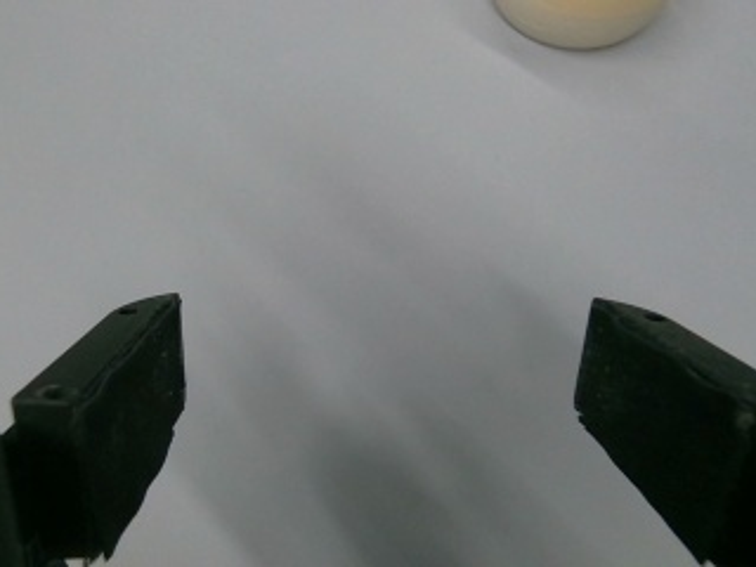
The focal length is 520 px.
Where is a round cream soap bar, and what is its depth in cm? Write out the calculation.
Location: (575, 24)
Edges: (511, 24), (646, 24)
Apparent span = 646 − 511 = 135 px
Real span ≈ 4.5 cm
Distance from the camera = focal length × real span / apparent span = 520 × 4.5 / 135 = 17.3 cm
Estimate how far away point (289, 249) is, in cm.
15.6
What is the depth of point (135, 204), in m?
0.165
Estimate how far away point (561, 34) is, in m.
0.183
